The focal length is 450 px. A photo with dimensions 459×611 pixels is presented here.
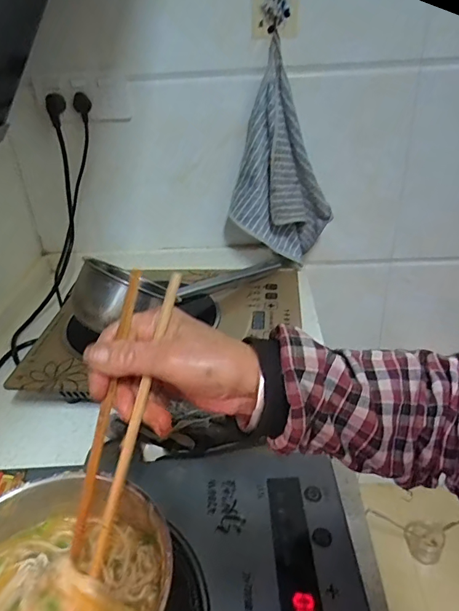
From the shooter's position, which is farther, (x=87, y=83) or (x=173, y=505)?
(x=87, y=83)

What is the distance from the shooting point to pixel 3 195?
2.986 feet

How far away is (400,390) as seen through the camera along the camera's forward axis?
1.069ft

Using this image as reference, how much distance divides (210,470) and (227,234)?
634 millimetres

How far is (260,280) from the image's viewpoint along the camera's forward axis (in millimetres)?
797

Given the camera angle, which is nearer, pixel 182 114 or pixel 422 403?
pixel 422 403

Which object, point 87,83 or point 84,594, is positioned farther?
point 87,83

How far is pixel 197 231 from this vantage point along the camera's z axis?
102.5cm

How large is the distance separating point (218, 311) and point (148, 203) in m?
0.38

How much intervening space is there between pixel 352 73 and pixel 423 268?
0.47 m

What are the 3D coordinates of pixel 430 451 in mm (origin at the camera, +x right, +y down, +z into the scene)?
(147, 107, 329)

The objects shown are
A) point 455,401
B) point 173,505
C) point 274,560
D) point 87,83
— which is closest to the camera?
point 455,401

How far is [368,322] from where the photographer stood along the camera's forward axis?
3.874 ft

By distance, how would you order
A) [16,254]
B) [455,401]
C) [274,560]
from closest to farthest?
1. [455,401]
2. [274,560]
3. [16,254]

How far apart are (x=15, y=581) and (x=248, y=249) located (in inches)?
31.08

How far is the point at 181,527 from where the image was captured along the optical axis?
1.358ft

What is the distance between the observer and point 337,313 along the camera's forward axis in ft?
3.82

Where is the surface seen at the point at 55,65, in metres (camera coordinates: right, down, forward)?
(-0.326, -0.451, 0.843)

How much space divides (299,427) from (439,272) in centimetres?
90.4

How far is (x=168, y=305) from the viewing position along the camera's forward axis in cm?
31.5

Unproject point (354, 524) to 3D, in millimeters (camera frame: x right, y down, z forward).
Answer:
(137, 240, 491)

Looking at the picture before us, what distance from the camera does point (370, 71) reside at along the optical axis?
0.87 m

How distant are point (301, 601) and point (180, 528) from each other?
12.0cm
